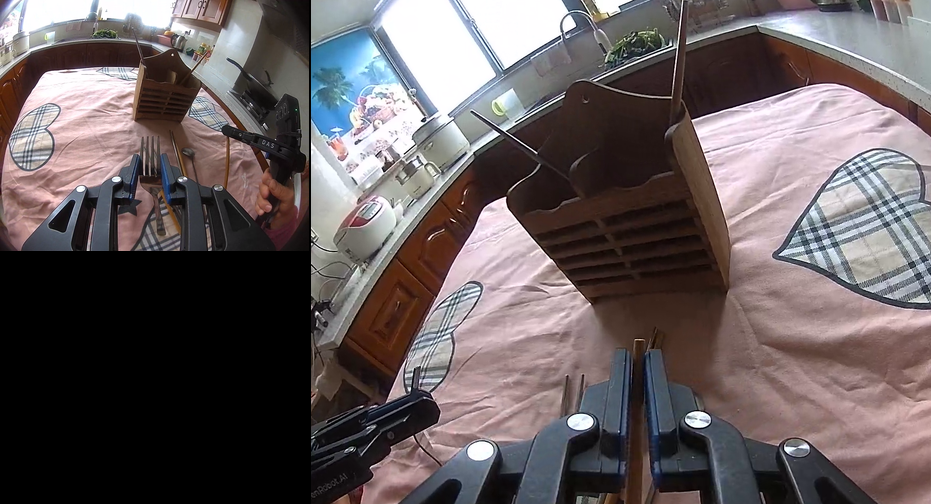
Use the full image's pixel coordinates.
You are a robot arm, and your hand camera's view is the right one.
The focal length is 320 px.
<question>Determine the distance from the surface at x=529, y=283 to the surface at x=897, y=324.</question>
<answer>Estimated: 384 mm.</answer>
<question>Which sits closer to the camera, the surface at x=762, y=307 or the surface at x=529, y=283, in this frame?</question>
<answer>The surface at x=762, y=307.</answer>
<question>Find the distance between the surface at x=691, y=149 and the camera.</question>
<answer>218 mm or so.</answer>
